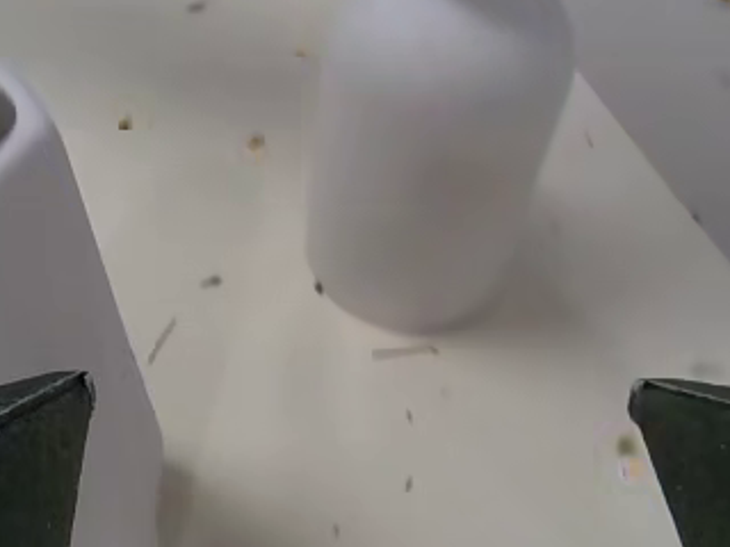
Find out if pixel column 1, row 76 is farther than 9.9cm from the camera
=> Yes.
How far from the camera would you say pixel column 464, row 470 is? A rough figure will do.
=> 30cm.
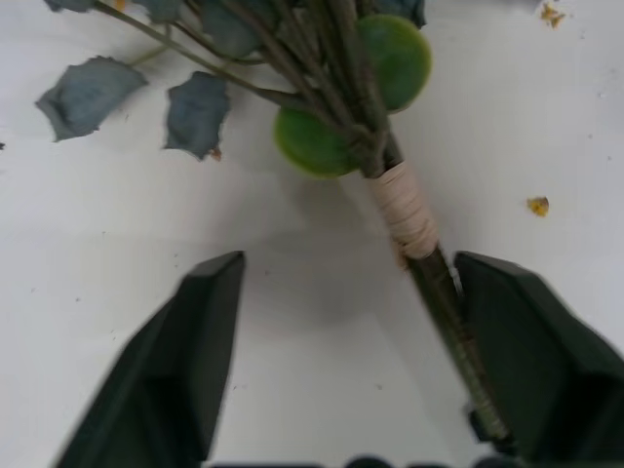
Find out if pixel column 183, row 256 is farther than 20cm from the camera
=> No.
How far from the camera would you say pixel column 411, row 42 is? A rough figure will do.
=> 9cm.
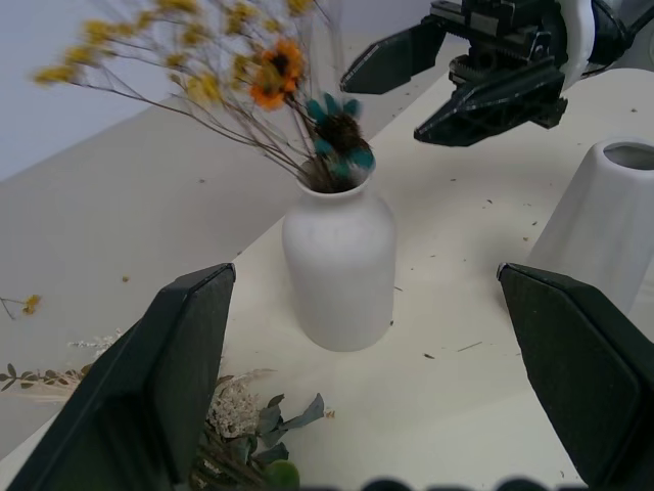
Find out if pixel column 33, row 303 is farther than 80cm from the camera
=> No.
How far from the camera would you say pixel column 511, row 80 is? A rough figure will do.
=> 17cm.
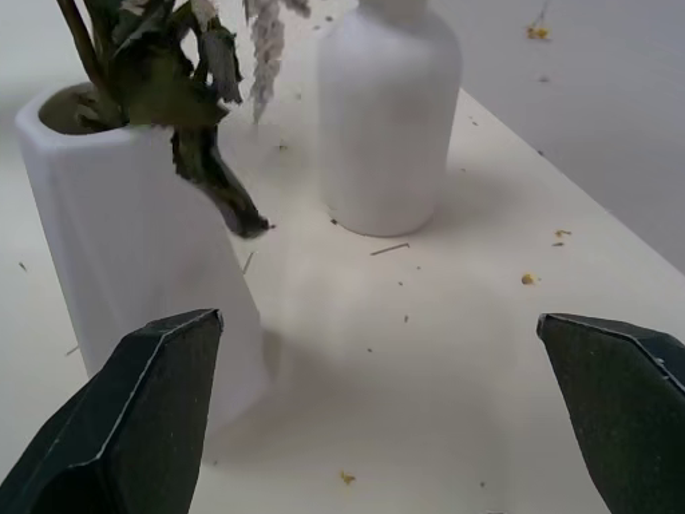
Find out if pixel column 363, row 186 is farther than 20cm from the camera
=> Yes.
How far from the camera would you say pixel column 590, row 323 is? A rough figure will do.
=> 9cm.
